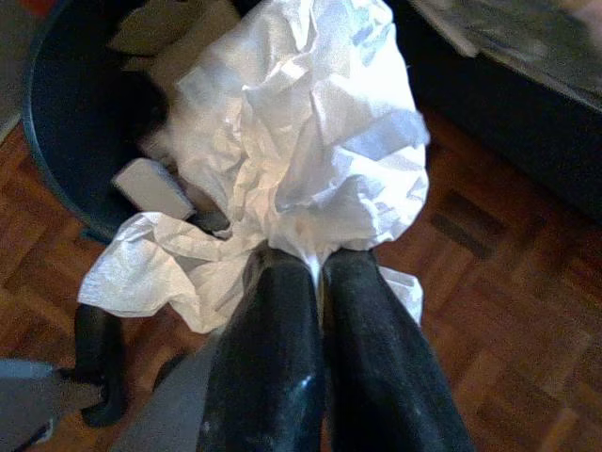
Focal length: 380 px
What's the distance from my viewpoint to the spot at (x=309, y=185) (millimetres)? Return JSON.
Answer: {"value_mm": 78}
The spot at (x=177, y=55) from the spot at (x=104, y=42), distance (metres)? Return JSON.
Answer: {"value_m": 0.083}
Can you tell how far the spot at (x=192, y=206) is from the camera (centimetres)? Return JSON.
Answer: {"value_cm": 43.4}
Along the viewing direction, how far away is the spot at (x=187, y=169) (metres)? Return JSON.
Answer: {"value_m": 0.115}
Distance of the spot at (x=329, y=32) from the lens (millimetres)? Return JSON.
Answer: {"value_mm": 89}
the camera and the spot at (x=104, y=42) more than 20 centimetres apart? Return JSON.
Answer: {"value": true}
